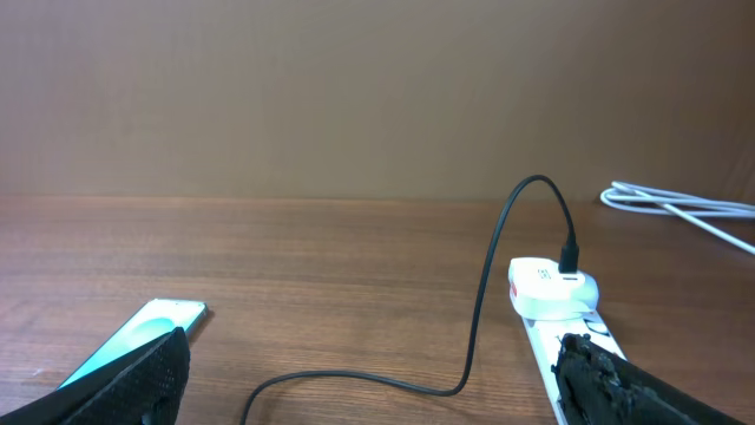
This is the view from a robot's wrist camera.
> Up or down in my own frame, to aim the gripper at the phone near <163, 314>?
down
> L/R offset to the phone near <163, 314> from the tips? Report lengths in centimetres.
21.0 centimetres to the left
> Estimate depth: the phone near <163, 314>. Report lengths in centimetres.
about 37.6 centimetres
